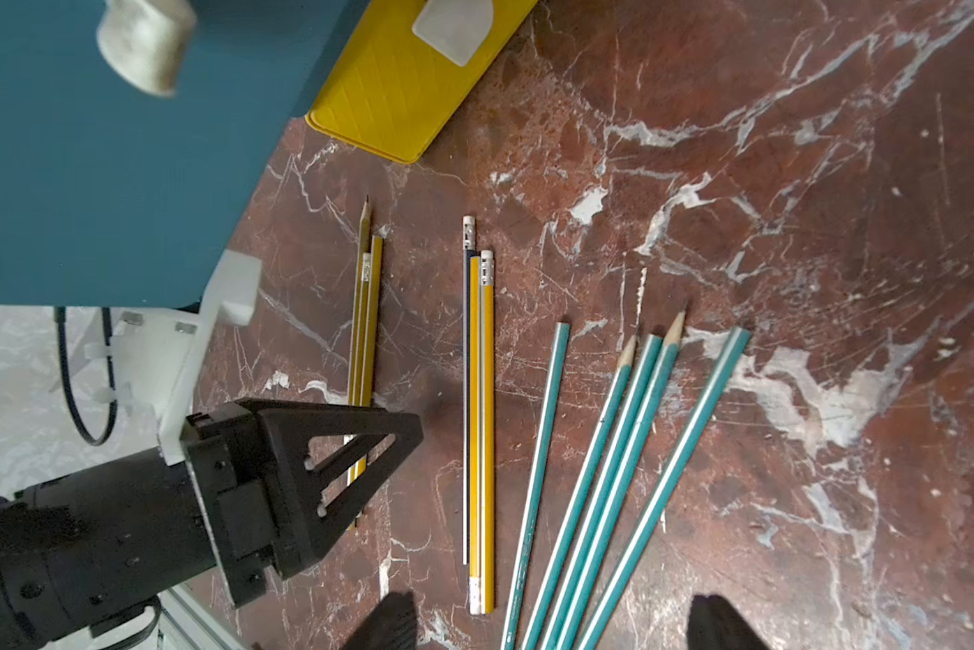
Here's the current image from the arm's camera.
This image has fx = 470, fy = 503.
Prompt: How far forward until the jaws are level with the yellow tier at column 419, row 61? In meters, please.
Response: about 0.227 meters

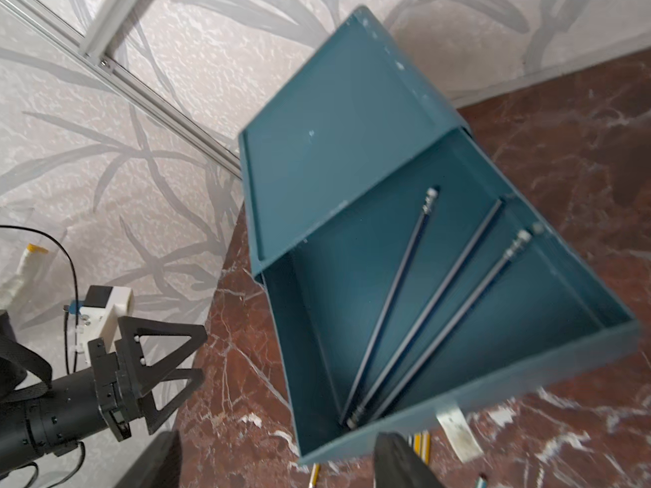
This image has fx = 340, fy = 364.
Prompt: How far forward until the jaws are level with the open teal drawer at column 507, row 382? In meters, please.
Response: about 0.059 meters

